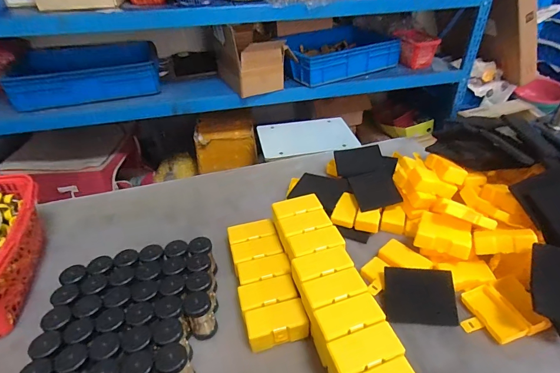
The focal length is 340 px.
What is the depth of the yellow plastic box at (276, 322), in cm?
47.1
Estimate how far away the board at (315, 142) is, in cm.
124.8
